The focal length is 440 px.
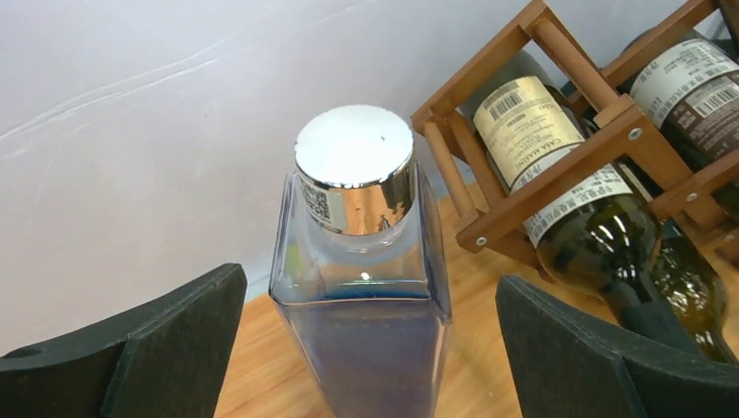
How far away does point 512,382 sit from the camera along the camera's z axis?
0.373 meters

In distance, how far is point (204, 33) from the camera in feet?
0.936

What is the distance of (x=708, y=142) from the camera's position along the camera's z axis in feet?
1.033

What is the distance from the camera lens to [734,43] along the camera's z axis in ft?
1.167

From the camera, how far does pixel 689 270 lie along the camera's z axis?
1.028 feet

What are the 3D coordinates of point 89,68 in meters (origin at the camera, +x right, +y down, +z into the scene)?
(-0.166, -0.084, 0.261)

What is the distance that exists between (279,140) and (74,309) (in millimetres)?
225

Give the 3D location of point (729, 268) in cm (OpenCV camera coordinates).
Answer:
(36.2, 5.9, 42.9)

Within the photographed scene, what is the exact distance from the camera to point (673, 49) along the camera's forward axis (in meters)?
0.353

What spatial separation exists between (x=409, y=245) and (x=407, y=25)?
284 mm

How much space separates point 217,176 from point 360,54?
15.3 centimetres

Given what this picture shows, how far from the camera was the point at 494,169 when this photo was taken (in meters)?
0.325

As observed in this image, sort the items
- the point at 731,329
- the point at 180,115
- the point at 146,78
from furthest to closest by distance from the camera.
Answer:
1. the point at 731,329
2. the point at 180,115
3. the point at 146,78

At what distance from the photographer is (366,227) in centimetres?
12.7

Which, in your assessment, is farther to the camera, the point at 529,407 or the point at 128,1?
the point at 128,1

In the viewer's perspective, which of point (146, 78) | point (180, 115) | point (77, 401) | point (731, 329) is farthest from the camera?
point (731, 329)

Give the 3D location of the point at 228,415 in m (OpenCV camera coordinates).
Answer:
(-0.122, 0.179, 0.370)

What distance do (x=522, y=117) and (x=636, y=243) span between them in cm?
11.4

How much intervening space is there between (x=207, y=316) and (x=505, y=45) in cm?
28.4

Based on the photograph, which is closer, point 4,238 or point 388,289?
point 388,289

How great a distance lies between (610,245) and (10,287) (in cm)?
41.6

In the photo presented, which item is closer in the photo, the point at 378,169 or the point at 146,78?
the point at 378,169

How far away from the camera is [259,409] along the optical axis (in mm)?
372
